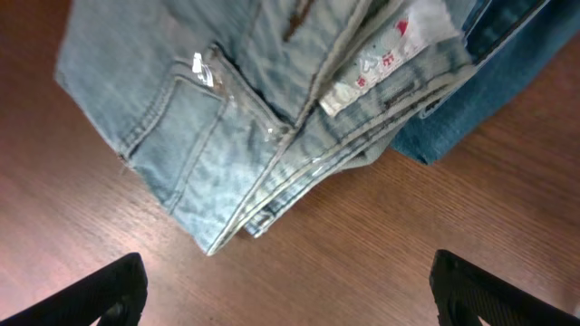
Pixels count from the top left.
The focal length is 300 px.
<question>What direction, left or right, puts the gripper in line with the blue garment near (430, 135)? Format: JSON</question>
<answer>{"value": "right"}</answer>
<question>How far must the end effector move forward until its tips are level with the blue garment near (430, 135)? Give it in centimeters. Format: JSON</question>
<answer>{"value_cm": 6.9}</answer>
